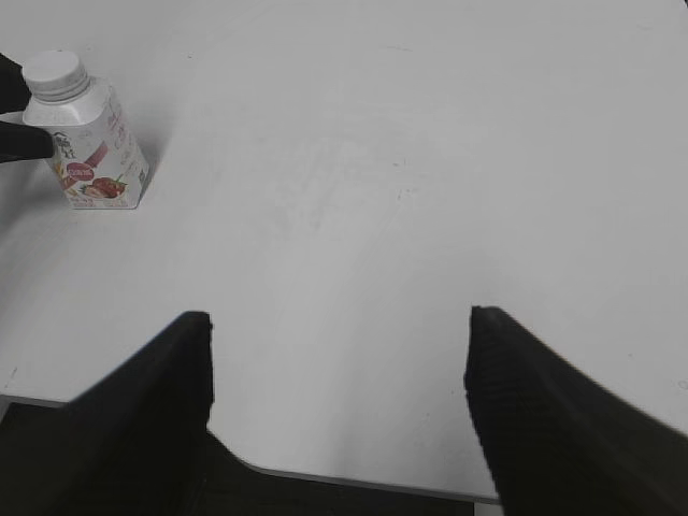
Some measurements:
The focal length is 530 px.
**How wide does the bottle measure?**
It measures about 5.6 cm.

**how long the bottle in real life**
About 12.8 cm.

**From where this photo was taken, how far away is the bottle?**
Roughly 39.0 cm from the viewpoint.

